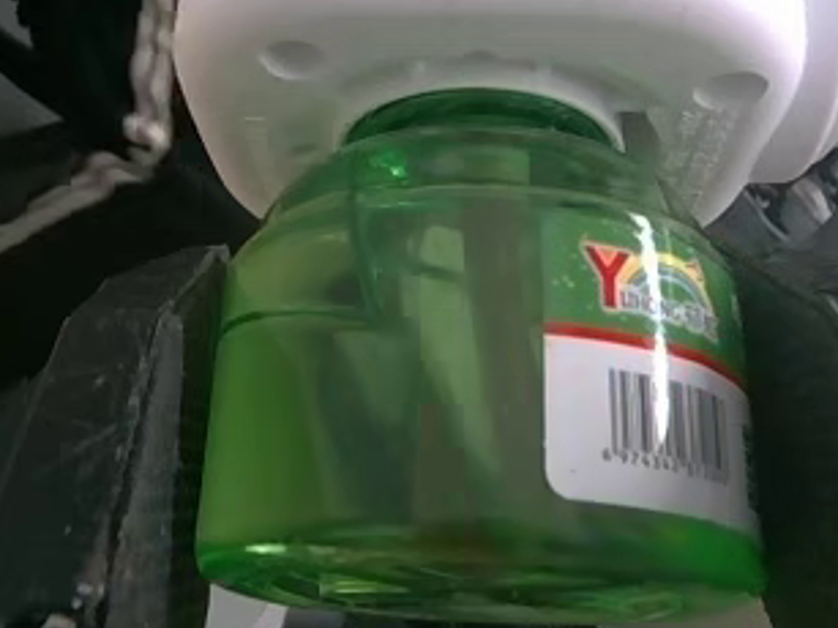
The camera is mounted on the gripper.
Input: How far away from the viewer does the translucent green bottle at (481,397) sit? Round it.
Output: Around 7 centimetres.
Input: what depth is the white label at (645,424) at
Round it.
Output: Around 7 centimetres.
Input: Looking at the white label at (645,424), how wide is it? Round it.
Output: Around 1 centimetre.
